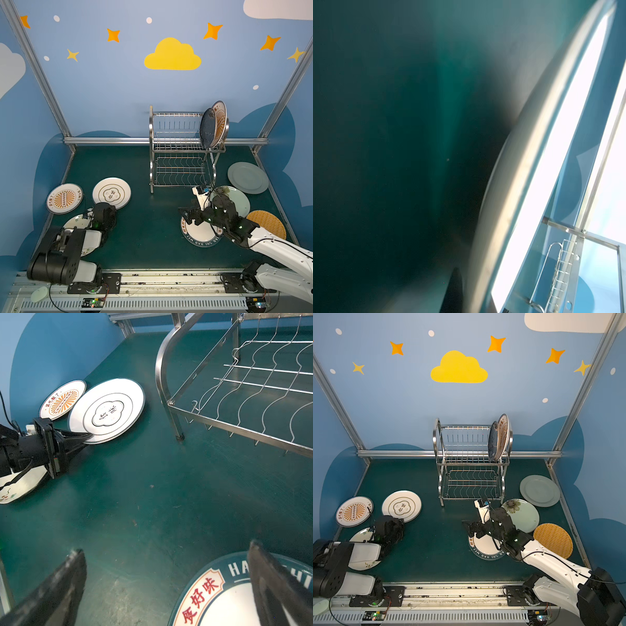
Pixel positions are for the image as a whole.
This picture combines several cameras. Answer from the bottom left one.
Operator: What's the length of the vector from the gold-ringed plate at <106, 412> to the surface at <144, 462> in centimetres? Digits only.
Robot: 20.1
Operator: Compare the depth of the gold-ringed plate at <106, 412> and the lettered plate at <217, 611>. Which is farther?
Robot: gold-ringed plate
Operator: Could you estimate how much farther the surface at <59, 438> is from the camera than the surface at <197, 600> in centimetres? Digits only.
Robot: 12.4
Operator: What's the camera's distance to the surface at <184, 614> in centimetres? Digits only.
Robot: 19.4
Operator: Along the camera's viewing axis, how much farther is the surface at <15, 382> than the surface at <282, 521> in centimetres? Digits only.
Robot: 31.9
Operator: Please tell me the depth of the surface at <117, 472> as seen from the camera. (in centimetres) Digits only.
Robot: 35.3
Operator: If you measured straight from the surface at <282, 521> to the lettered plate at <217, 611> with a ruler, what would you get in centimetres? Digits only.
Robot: 12.4
